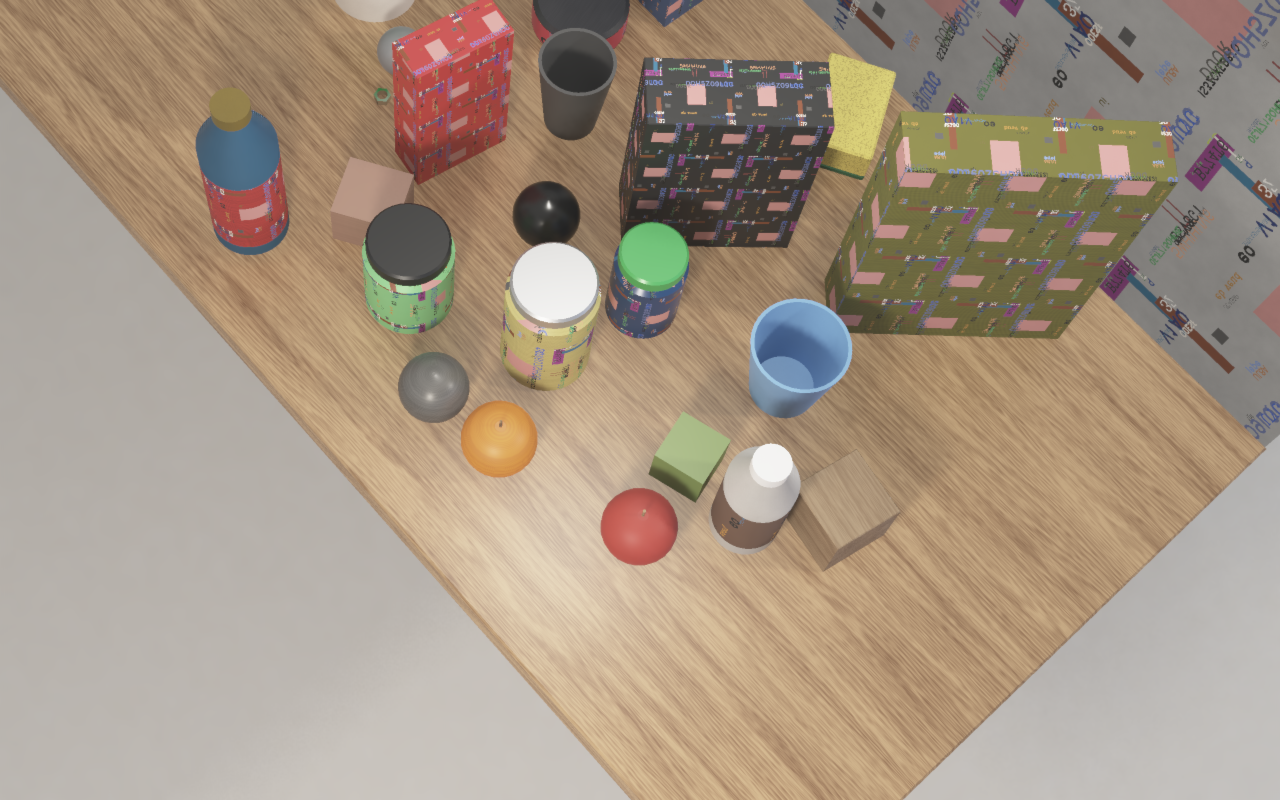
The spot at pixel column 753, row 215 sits 154 cm from the camera.
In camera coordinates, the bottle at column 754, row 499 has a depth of 140 cm.
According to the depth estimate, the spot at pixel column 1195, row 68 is 171 cm from the camera.
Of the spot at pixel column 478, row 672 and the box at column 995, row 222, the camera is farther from the spot at pixel column 478, row 672.
